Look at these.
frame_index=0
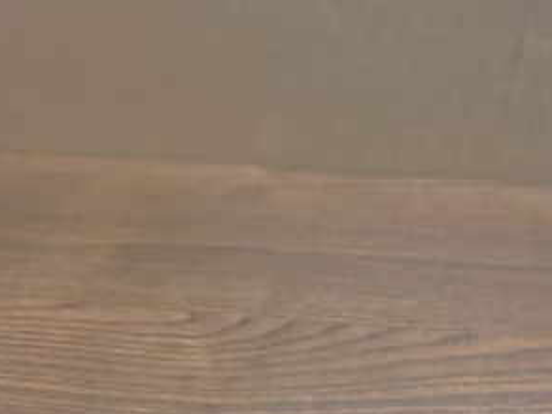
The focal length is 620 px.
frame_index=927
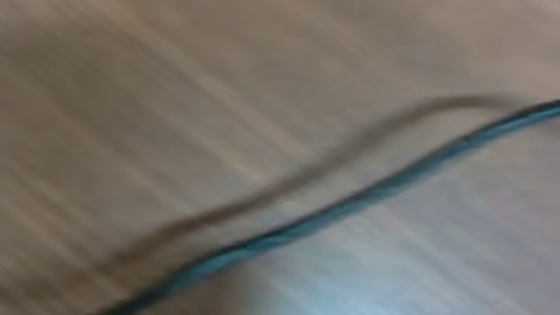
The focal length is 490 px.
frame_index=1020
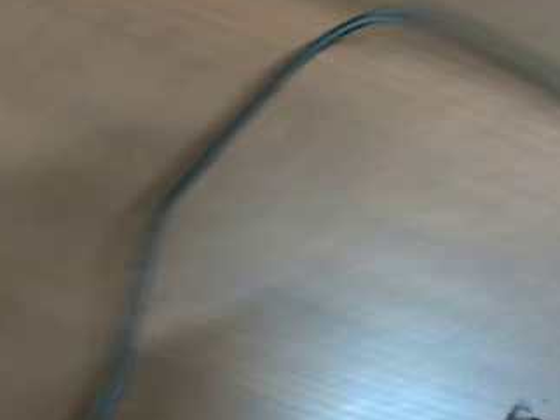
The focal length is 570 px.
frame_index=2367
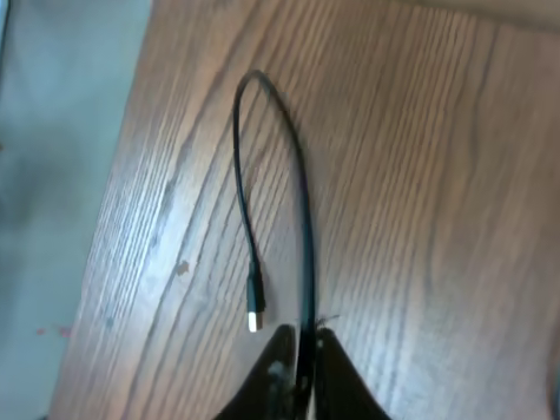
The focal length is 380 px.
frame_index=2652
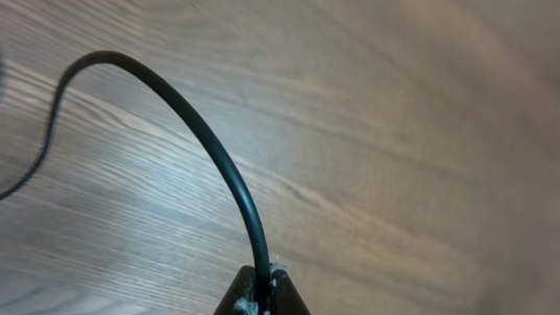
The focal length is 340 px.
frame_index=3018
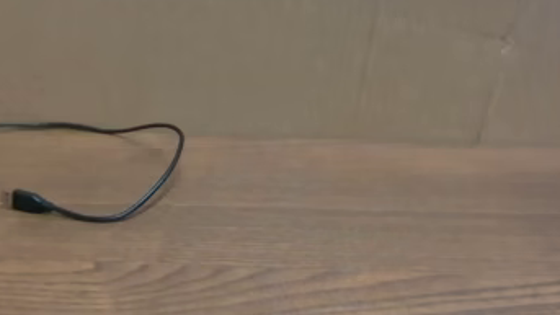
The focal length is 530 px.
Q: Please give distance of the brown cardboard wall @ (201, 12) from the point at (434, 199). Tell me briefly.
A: About 30.1 centimeters.
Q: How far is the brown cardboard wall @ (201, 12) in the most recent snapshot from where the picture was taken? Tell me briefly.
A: 56.7 centimeters, roughly.
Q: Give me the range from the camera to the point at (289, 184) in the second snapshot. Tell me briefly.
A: It's roughly 17.1 centimeters from the lens.
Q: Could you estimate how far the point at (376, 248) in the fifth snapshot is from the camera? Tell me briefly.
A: Its depth is about 43.4 centimeters.
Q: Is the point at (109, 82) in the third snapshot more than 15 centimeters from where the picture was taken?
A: yes
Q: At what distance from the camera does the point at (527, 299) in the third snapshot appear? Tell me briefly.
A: Roughly 24.8 centimeters from the viewpoint.
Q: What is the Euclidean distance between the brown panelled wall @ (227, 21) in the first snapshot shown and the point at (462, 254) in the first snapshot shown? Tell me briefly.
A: It comes to 28.9 centimeters.
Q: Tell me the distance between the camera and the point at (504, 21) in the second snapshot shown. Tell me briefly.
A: Looks like 21.1 centimeters.
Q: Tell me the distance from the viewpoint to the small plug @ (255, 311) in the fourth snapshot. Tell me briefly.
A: Looks like 28.7 centimeters.
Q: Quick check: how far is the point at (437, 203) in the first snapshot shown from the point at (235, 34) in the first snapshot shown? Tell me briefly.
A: Roughly 23.8 centimeters.
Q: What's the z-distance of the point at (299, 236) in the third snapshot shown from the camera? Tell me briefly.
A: It's roughly 24.0 centimeters from the lens.
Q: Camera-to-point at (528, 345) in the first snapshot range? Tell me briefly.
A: Maybe 38.0 centimeters.
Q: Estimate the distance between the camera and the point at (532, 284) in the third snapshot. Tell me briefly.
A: I'd estimate 25.0 centimeters.
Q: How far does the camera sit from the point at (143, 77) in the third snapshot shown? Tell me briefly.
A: Looks like 24.9 centimeters.
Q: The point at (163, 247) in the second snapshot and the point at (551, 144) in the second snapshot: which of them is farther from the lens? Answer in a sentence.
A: That would be the point at (551, 144) in the second snapshot.
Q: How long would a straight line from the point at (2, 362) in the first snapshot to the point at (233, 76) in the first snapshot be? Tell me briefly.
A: 33.8 centimeters or so.
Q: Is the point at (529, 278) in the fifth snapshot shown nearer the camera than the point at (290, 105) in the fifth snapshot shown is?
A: no
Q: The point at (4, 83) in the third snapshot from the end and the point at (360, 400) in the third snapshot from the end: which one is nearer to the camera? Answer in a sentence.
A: I'd say the point at (360, 400) in the third snapshot from the end.
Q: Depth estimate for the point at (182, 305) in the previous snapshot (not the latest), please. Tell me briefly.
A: About 31.7 centimeters.
